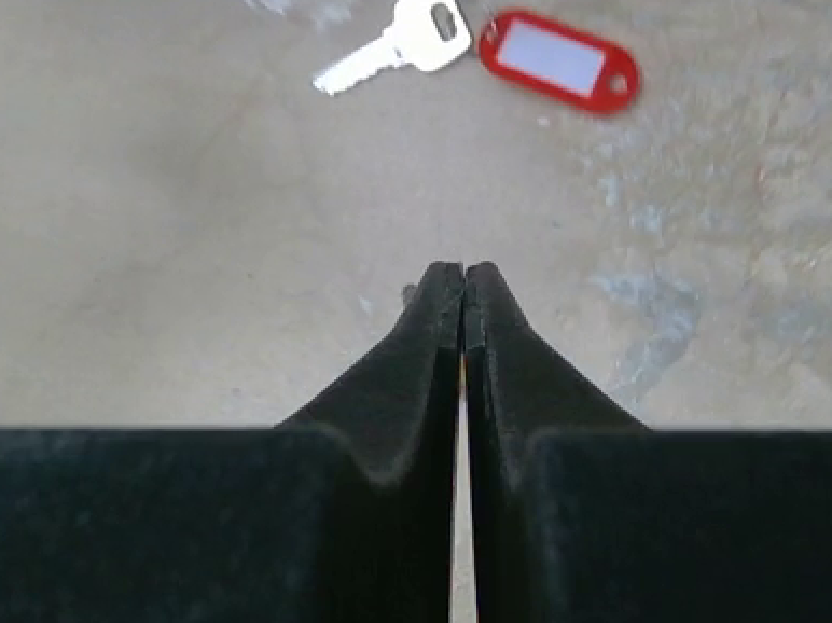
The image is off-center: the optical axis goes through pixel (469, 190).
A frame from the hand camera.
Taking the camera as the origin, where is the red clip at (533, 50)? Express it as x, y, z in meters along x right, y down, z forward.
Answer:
(0.019, -0.041, 0.251)
